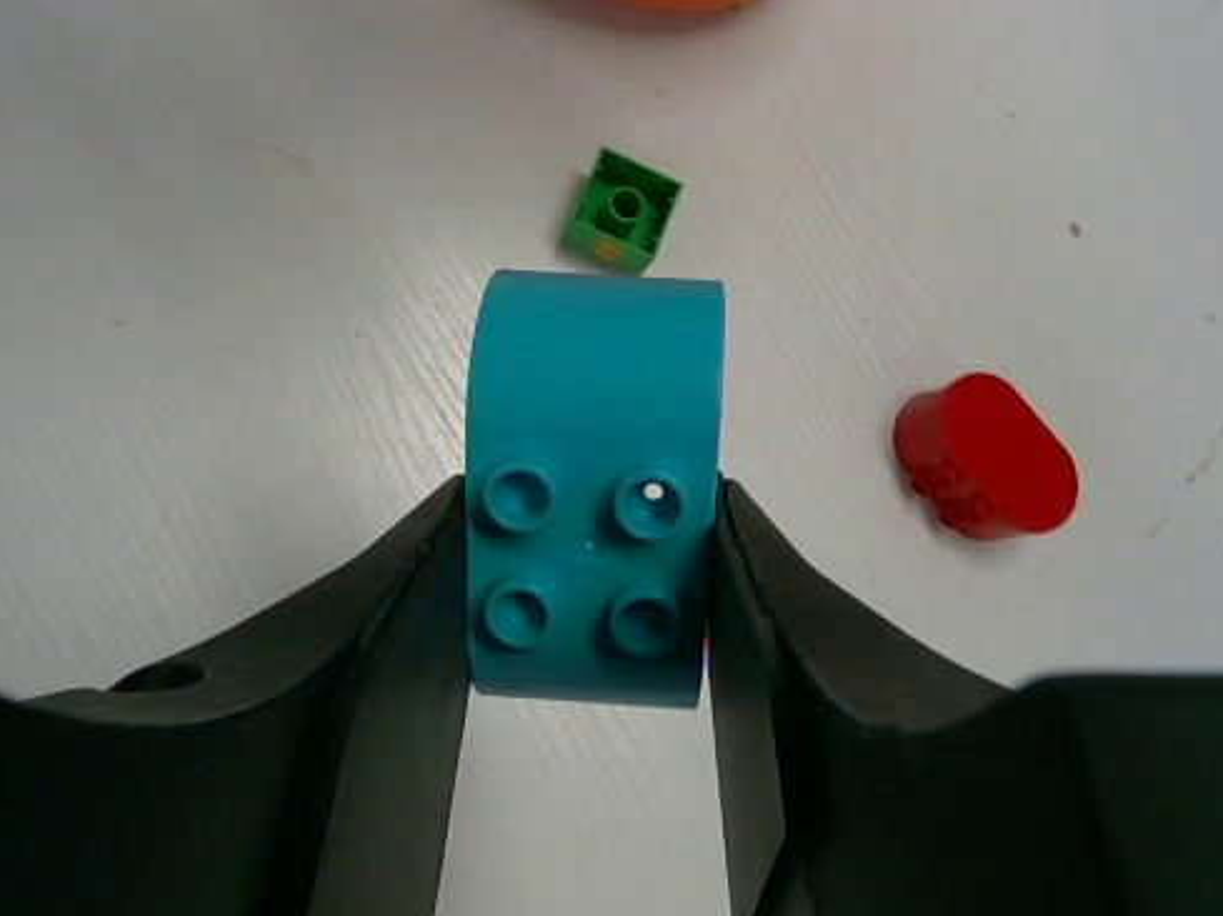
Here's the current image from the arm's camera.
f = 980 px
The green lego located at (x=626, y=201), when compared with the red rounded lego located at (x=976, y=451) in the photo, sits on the left.
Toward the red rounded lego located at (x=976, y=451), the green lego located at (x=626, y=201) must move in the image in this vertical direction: down.
